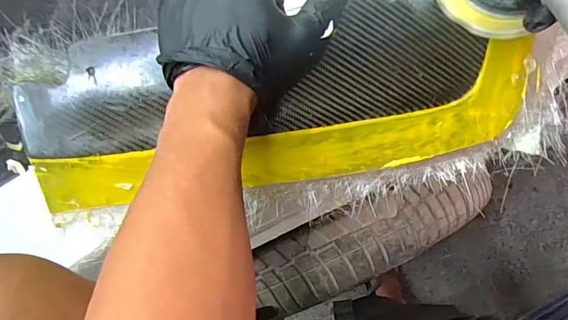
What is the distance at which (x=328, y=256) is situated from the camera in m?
0.570

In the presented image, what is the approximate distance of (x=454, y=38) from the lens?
1.052ft

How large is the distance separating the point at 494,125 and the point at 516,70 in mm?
51

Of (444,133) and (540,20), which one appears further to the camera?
(444,133)

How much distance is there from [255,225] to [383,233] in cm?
28.1

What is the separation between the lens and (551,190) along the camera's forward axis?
4.000ft

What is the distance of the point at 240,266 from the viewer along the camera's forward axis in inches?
8.10

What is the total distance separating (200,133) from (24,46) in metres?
0.202

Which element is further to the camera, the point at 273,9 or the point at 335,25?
the point at 335,25

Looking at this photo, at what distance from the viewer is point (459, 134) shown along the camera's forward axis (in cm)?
33.6

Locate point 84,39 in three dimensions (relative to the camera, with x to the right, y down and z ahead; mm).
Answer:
(-152, -93, 337)

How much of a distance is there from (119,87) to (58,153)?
7.1 centimetres

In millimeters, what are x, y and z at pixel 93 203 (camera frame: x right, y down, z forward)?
(-153, 36, 350)

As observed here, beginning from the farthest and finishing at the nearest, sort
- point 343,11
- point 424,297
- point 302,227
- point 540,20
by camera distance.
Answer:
point 424,297, point 302,227, point 343,11, point 540,20

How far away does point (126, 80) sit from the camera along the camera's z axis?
0.331 metres

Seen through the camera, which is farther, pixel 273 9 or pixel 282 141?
pixel 282 141

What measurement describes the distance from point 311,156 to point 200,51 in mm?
119

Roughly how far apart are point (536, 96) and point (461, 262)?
3.416 feet

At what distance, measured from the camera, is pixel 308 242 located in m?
0.572

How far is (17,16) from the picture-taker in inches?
14.20

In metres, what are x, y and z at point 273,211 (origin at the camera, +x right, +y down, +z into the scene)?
(-0.008, 0.045, 0.351)

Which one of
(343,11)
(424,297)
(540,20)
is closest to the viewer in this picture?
(540,20)

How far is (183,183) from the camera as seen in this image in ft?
0.722
